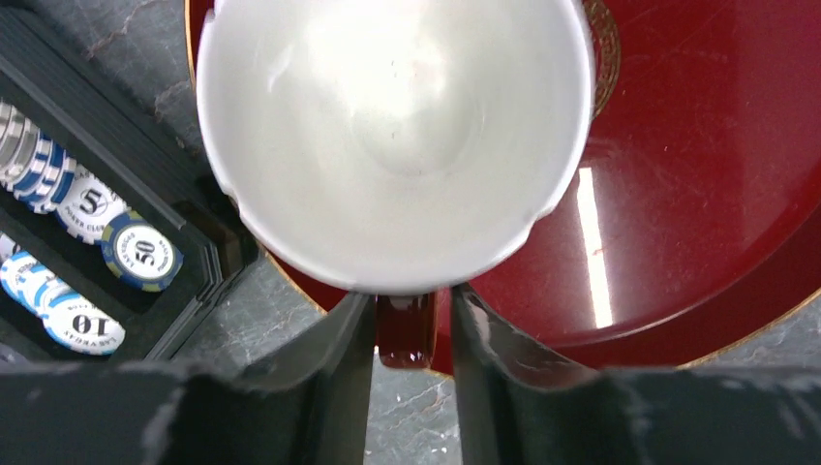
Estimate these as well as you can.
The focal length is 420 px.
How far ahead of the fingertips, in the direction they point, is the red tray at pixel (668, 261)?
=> 0.036 meters from the fingertips.
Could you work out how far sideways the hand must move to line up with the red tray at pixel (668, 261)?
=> My estimate is 0.123 meters to the right.
